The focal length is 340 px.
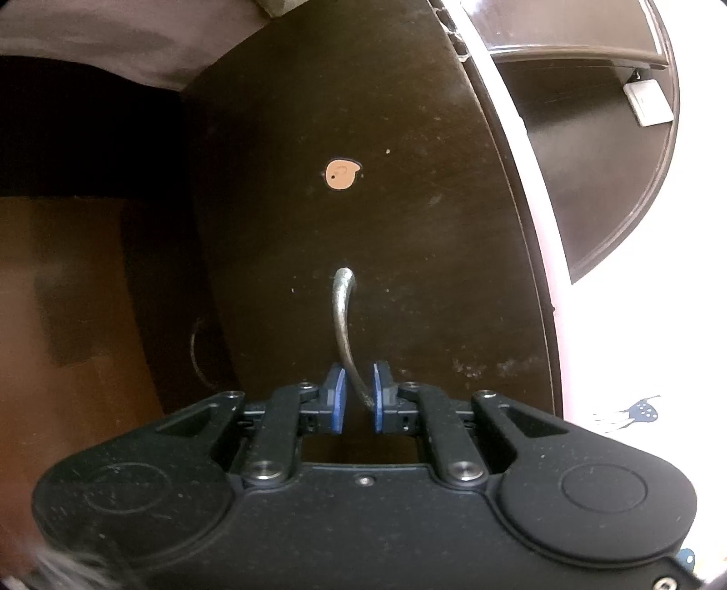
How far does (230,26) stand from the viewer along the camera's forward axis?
0.210m

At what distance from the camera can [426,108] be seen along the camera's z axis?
18.5 cm

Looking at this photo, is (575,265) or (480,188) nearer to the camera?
(480,188)

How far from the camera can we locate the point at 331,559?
36mm

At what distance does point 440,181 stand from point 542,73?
403 millimetres

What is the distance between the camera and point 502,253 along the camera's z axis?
18.4 cm

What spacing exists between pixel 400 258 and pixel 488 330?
0.070 m

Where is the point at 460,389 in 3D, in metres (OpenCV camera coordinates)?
(0.059, 0.058, 0.207)

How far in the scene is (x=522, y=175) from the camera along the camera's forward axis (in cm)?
17.2

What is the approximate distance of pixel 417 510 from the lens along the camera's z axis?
0.156 feet

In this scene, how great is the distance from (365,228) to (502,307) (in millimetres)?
99

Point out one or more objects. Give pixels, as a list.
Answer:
- handle (343,327)

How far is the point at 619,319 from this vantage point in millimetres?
476

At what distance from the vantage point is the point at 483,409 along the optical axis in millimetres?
84

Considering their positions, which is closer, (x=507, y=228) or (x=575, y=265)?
(x=507, y=228)

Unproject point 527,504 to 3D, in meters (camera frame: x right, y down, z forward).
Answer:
(0.026, 0.034, 0.044)

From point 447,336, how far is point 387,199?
94mm
